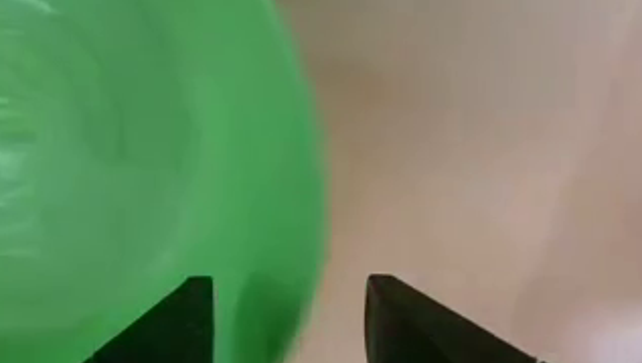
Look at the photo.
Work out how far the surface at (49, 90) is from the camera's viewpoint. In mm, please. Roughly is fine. 129 millimetres
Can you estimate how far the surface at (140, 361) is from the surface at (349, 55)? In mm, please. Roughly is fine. 87 millimetres
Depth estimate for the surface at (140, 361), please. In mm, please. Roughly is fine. 70 millimetres
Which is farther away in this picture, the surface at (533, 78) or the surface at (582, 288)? The surface at (582, 288)
